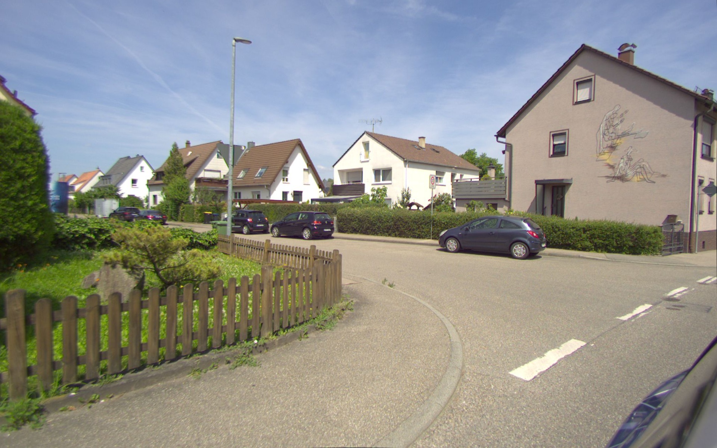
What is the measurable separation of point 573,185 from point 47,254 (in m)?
21.1

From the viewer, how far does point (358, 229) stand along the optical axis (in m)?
21.9

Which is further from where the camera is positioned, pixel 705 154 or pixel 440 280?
pixel 705 154

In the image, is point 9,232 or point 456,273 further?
point 456,273

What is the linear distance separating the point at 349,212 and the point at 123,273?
17167mm

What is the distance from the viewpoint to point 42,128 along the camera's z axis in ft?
22.2

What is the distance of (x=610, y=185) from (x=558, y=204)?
2734 mm

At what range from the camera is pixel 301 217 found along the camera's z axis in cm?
2064

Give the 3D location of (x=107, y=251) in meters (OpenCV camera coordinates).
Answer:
(-3.30, 0.41, 4.96)

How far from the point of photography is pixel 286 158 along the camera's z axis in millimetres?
40637

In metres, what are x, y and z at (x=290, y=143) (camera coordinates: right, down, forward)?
(-7.18, -8.40, 42.28)

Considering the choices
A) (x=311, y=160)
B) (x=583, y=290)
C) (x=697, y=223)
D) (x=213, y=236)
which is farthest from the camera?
(x=311, y=160)

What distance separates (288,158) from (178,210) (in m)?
12.5

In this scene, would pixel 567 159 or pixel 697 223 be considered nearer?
pixel 697 223

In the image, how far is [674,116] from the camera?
1572 cm

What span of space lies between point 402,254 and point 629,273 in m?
6.50

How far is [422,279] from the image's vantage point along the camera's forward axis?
8618mm

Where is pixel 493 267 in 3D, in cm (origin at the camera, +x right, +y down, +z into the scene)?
(400, 133, 1064)

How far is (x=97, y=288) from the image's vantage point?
17.2 feet

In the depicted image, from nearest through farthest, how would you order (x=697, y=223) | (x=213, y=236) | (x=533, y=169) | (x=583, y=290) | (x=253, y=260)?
(x=583, y=290) < (x=253, y=260) < (x=213, y=236) < (x=697, y=223) < (x=533, y=169)

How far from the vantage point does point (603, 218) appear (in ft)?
58.5

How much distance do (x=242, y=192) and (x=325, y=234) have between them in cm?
2613

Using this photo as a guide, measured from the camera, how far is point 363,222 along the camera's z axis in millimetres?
21356
